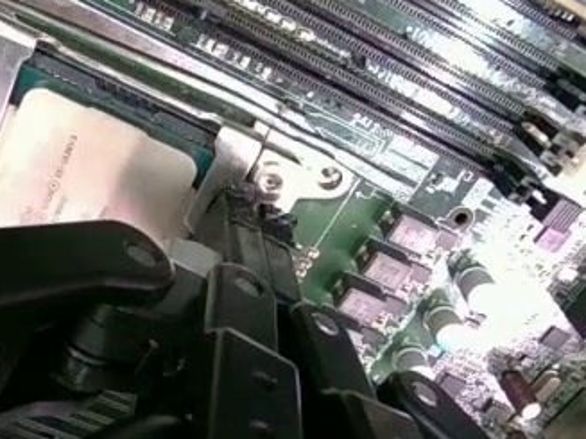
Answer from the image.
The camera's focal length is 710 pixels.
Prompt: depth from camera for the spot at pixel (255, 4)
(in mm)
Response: 140 mm

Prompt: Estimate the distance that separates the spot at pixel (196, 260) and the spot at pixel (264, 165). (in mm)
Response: 31 mm

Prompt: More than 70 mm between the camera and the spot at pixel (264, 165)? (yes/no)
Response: Yes

